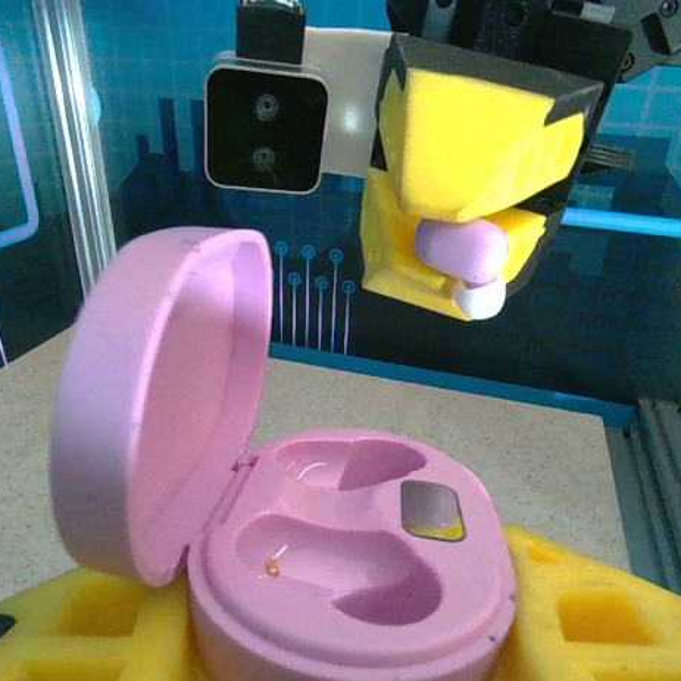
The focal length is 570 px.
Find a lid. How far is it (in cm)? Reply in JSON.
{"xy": [205, 349], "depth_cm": 9.5}
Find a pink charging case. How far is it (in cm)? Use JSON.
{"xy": [341, 555], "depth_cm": 7.8}
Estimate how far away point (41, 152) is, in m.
0.696
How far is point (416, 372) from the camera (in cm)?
73.7
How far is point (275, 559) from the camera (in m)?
0.077
